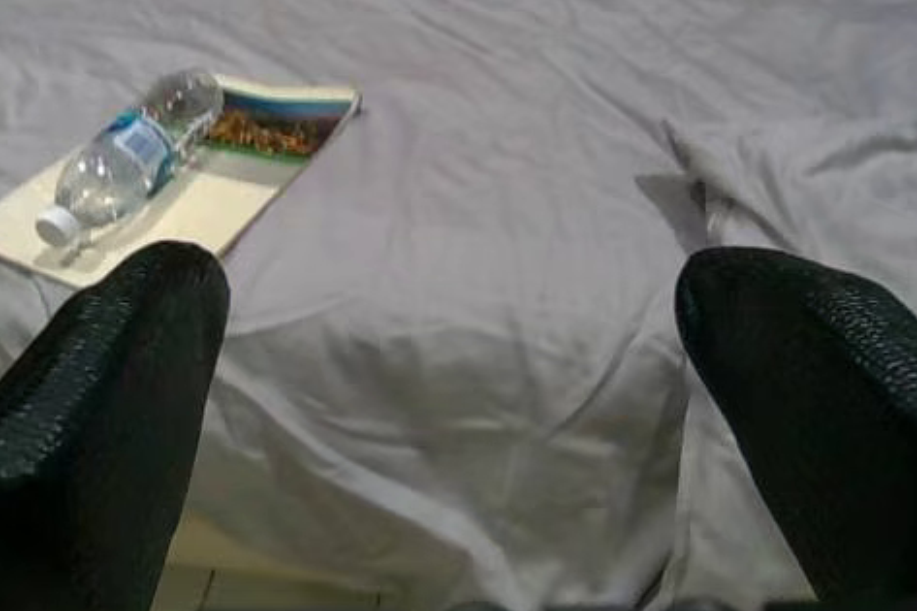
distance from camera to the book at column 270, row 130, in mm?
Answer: Estimated at 659mm.
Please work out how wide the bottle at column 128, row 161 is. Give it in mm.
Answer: My estimate is 57mm.
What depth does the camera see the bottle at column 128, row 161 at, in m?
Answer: 0.572m or so.
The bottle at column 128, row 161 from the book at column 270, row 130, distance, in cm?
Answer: About 12.7cm apart.
